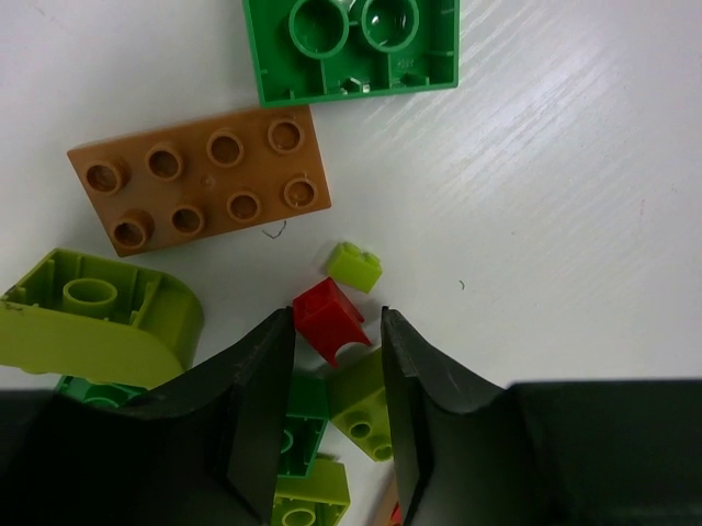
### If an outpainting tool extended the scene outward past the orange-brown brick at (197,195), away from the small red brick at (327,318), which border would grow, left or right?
Left

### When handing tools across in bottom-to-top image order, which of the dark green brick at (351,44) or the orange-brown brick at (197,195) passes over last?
The dark green brick

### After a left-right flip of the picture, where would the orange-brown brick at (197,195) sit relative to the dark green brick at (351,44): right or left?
Right

